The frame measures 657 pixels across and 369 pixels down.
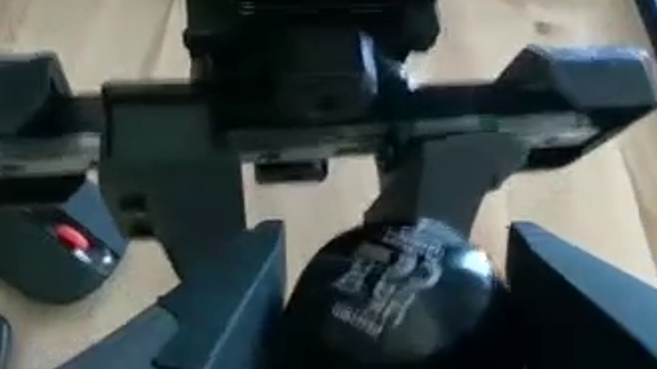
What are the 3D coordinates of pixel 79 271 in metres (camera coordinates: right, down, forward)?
(-0.114, 0.040, 0.303)

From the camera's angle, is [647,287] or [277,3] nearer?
[647,287]

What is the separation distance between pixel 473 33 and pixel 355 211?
183 mm

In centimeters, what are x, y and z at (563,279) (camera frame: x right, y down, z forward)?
(3.0, 1.2, 8.3)

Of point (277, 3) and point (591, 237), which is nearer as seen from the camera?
point (277, 3)

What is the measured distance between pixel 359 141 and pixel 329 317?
0.08 meters

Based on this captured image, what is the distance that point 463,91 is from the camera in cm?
16.4

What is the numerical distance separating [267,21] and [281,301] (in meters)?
0.07

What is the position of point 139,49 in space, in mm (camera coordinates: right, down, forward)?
(-119, -86, 407)

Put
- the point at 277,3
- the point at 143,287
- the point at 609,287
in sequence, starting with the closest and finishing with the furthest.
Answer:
the point at 609,287 < the point at 277,3 < the point at 143,287

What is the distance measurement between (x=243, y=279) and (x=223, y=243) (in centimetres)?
6.1

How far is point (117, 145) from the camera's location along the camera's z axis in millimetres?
134

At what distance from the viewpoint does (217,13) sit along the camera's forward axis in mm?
140

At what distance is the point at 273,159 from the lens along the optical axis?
0.16 metres

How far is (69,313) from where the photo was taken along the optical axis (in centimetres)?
31.0

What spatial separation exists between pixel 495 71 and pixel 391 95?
1.024ft

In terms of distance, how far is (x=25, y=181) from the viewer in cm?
16.7

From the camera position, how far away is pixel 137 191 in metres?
0.14

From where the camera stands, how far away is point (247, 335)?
0.256ft

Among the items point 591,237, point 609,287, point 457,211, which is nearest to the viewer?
point 609,287

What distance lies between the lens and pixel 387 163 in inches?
6.71

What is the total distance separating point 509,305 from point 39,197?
131 mm

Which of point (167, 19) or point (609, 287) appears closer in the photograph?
point (609, 287)
